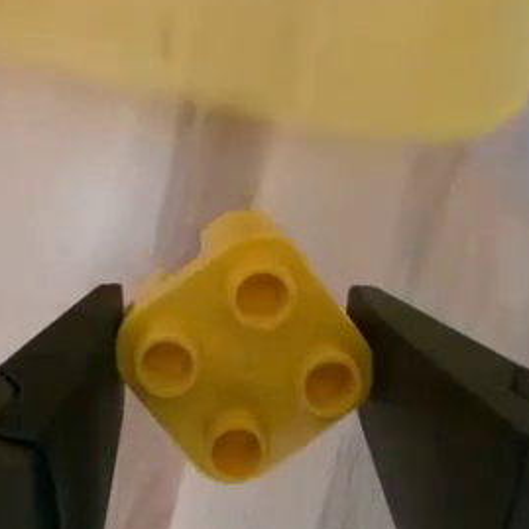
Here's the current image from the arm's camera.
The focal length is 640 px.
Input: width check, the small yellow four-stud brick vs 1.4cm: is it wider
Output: Yes.
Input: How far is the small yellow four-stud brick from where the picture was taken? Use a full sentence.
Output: Relative to the camera, the small yellow four-stud brick sits at a depth of 8.8cm.
